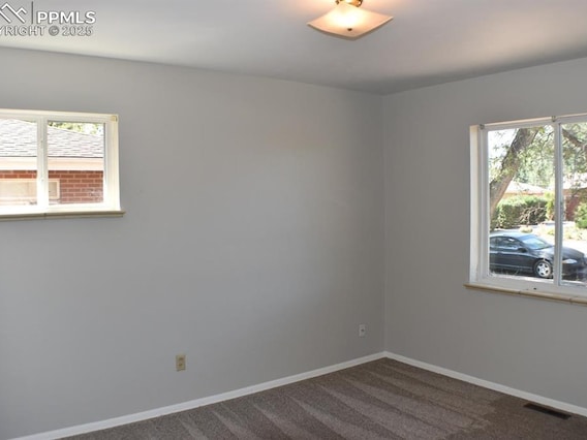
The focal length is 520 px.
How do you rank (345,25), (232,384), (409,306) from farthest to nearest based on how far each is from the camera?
1. (409,306)
2. (232,384)
3. (345,25)

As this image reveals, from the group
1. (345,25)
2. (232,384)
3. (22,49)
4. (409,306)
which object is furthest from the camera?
(409,306)

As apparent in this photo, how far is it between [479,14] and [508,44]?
649mm

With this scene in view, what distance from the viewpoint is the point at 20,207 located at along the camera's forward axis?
10.4 feet

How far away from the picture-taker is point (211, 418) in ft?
11.5

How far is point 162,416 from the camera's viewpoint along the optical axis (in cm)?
353

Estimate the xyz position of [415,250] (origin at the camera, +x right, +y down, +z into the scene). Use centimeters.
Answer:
(106, 26, 452)

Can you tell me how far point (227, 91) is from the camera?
12.5ft

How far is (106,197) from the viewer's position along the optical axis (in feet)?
11.3

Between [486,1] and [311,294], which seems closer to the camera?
[486,1]

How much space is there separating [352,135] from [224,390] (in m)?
2.35

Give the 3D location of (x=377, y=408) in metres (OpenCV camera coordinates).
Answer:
(0.59, 1.32, 3.64)

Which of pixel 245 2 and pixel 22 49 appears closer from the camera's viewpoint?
pixel 245 2

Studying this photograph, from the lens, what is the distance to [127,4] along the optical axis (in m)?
2.41

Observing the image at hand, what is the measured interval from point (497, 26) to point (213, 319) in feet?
8.62

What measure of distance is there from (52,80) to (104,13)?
851 millimetres

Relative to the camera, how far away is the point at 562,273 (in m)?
3.68

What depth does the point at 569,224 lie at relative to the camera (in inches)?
143

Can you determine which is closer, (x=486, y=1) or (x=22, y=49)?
(x=486, y=1)

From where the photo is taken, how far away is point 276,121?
13.4 ft

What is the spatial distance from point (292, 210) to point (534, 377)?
7.11 ft

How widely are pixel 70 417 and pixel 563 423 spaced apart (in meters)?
3.13

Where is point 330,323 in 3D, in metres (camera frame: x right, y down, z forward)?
(0.31, 0.88, 4.43)
